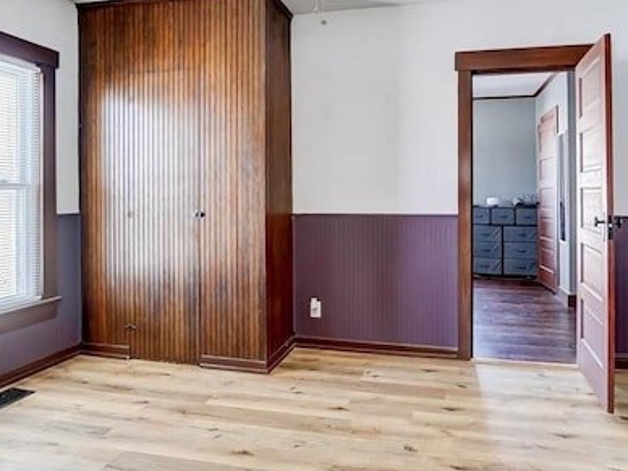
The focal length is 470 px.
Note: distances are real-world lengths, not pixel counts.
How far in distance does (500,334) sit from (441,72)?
7.31ft

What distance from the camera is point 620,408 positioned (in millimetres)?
2530

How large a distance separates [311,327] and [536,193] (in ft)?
15.4

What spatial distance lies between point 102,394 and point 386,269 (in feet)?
6.55

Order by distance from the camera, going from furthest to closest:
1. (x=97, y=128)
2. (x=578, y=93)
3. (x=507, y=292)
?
(x=507, y=292) → (x=97, y=128) → (x=578, y=93)

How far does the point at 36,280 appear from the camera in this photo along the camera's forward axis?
338 centimetres

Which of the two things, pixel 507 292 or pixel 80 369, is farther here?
pixel 507 292

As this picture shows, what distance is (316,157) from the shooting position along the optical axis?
3.59 meters

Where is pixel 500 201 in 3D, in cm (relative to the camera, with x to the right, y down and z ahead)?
(282, -52, 678)

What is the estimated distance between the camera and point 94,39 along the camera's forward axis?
3.46 m

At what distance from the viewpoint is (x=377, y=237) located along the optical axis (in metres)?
3.50

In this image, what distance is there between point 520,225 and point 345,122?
385 cm

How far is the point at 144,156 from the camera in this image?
3411 millimetres

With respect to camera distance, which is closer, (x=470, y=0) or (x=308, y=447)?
(x=308, y=447)

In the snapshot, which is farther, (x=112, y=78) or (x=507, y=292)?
(x=507, y=292)

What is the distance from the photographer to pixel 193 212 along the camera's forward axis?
3323 millimetres

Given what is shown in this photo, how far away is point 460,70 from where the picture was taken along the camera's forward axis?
3.20m

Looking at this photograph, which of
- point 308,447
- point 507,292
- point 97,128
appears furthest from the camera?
point 507,292

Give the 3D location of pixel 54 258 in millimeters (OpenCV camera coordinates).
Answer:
(-1813, 144, 3460)

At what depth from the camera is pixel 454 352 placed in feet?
11.0

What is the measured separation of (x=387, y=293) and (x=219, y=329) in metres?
1.23

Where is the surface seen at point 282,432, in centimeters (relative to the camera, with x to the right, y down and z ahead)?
(-15, 97, 243)

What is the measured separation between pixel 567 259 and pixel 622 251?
1955 mm
